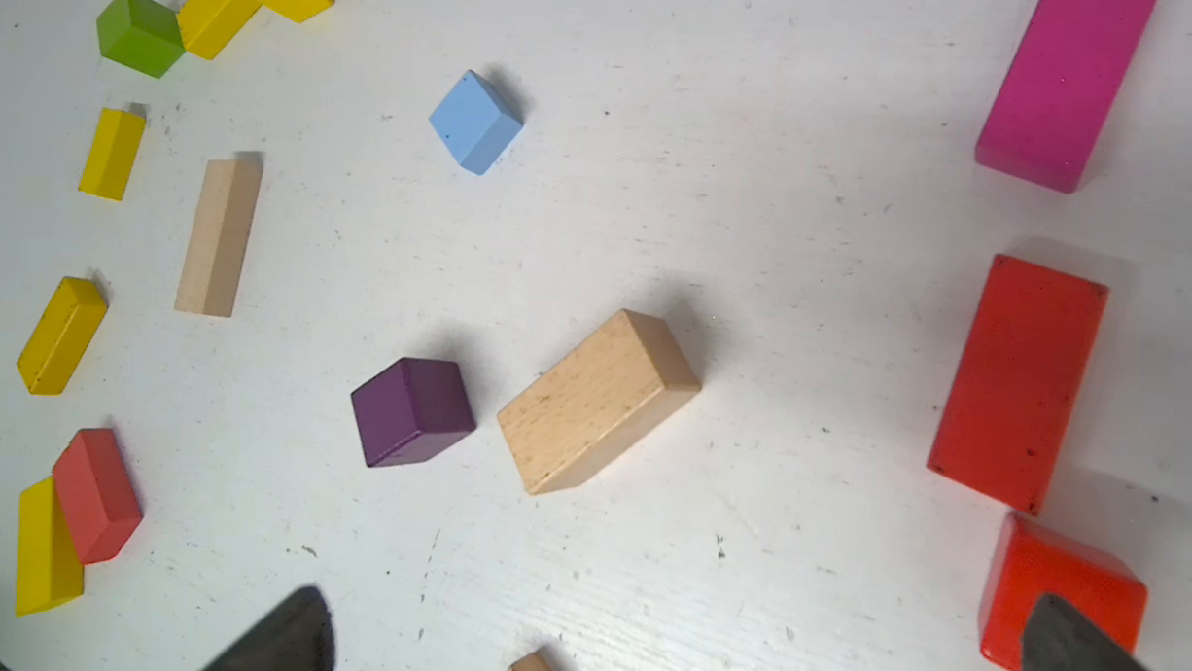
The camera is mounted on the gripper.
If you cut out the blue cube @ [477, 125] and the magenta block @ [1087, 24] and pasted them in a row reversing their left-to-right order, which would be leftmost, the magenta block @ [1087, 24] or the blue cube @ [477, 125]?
the magenta block

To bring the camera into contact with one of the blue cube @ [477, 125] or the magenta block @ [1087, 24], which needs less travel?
the magenta block

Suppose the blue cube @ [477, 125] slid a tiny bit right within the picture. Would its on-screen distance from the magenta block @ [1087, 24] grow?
no

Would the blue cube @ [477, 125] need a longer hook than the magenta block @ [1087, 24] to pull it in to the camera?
yes

